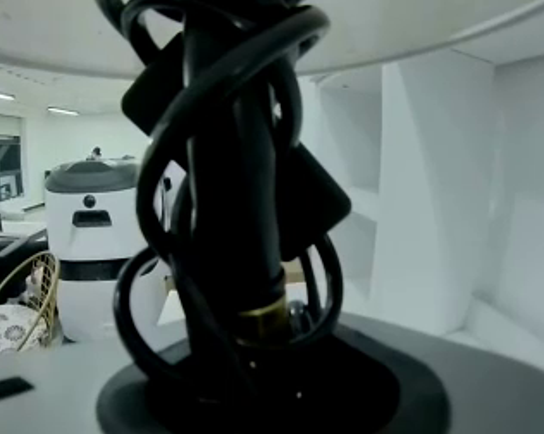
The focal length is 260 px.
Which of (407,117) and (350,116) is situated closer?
(407,117)

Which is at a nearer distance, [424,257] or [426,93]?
[426,93]

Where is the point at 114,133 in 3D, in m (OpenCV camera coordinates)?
(-2.405, -1.199, 3.524)

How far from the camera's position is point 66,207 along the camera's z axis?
923 millimetres

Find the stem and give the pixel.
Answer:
(228,143)

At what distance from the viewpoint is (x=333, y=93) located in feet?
1.743

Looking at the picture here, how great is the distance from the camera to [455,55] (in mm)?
285

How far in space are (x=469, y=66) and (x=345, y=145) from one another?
311 mm

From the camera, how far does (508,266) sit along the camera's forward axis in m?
0.351

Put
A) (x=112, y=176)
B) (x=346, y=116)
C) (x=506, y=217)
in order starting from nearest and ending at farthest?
(x=506, y=217) < (x=346, y=116) < (x=112, y=176)

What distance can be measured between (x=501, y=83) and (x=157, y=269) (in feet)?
4.291

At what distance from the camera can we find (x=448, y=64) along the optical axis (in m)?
0.287

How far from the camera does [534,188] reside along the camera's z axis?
0.292m

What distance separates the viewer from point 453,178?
1.075ft

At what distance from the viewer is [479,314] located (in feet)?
1.281

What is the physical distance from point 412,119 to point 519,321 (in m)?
0.383

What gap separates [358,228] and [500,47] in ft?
1.557

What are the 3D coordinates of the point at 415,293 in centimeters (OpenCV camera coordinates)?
(22.2, 12.6, 37.1)
